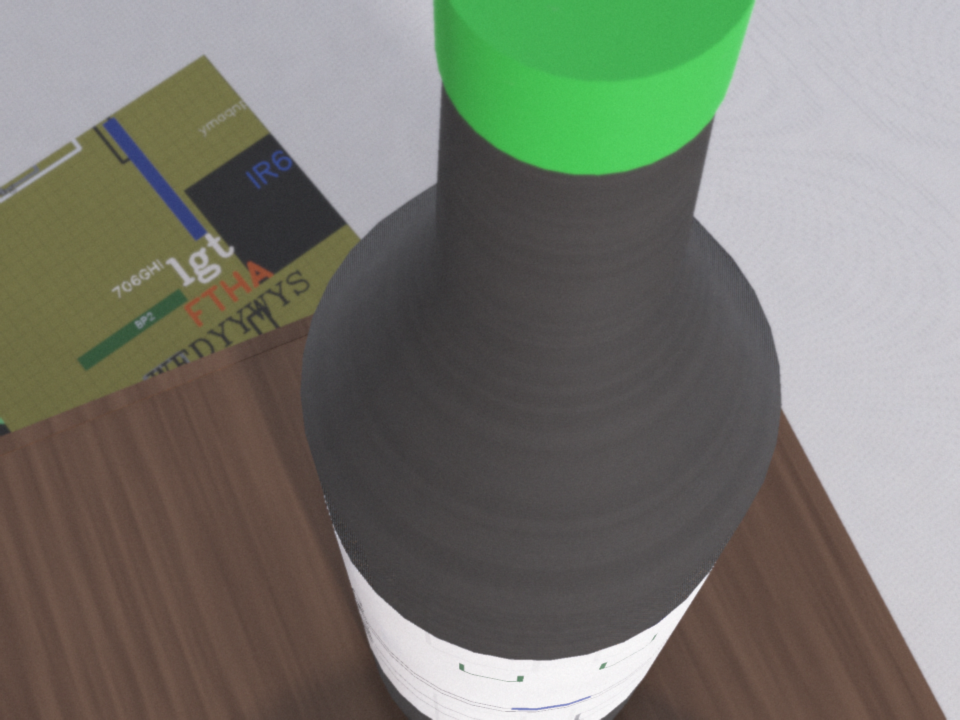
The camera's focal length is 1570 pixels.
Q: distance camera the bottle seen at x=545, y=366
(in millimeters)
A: 195 millimetres
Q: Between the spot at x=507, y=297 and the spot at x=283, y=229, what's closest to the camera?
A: the spot at x=507, y=297
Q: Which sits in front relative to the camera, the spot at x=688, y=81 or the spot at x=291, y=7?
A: the spot at x=688, y=81
